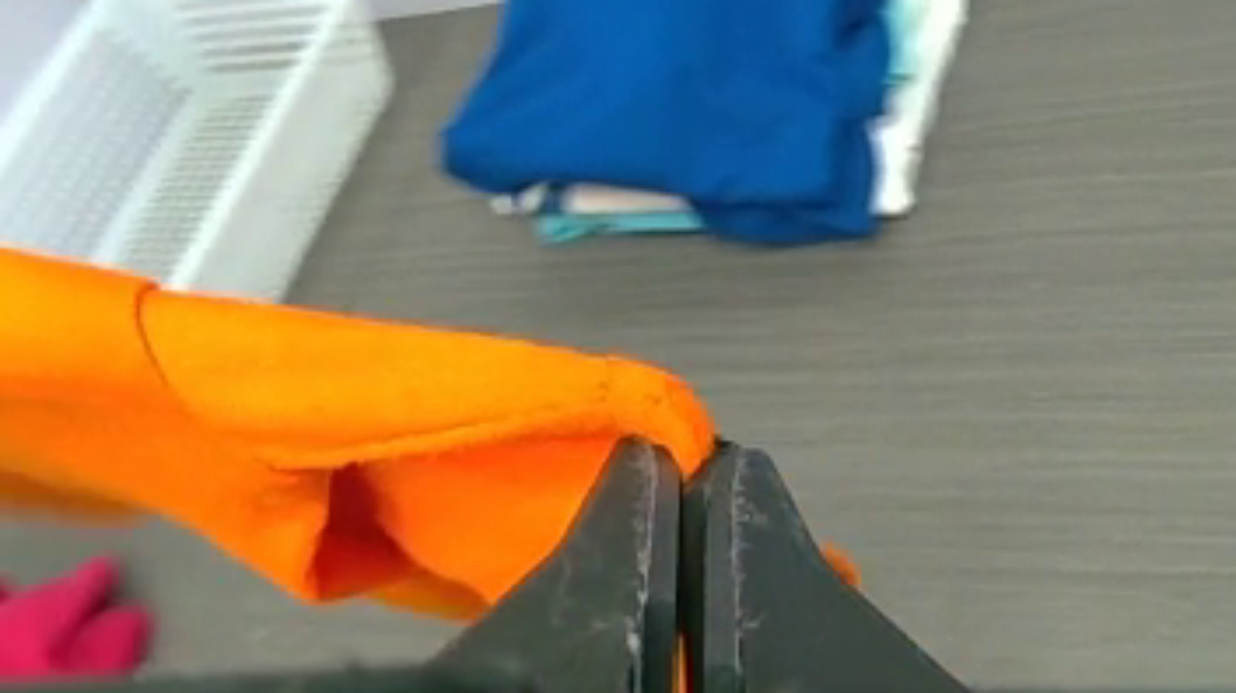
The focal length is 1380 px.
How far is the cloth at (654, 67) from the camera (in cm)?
77.4
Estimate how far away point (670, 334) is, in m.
0.755
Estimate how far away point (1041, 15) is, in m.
0.782
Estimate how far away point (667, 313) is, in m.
0.764
